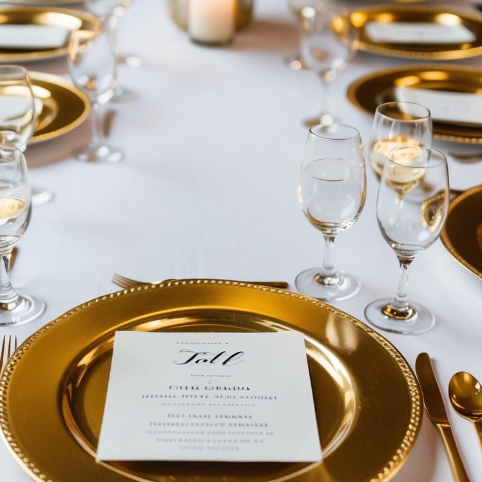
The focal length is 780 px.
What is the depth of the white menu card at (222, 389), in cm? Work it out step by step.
Edges: (104, 401), (314, 401)
Physical span ≈ 19.5 cm
Apparent span = 314 - 104 = 210 px
Depth = focal length * physical span / apparent span = 780 * 19.5 / 210 = 72.4 cm
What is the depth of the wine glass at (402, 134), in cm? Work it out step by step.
Edges: (379, 105), (379, 177)
Physical span ≈ 10.0 cm
Apparent span = 177 - 105 = 72 px
Depth = focal length * physical span / apparent span = 780 * 10.0 / 72 = 108.3 cm
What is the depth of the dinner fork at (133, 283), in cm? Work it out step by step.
Edges: (112, 281), (286, 289)
Physical span ≈ 20.7 cm
Apparent span = sqrt((286 - 112)^2 + (289 - 281)^2) = 174 px
Depth = focal length * physical span / apparent span = 780 * 20.7 / 174 = 92.8 cm
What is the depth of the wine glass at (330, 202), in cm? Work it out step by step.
Edges: (334, 123), (327, 301)
Physical span ≈ 20.6 cm
Apparent span = sqrt((334 - 327)^2 + (301 - 123)^2) = 178 px
Depth = focal length * physical span / apparent span = 780 * 20.6 / 178 = 90.3 cm
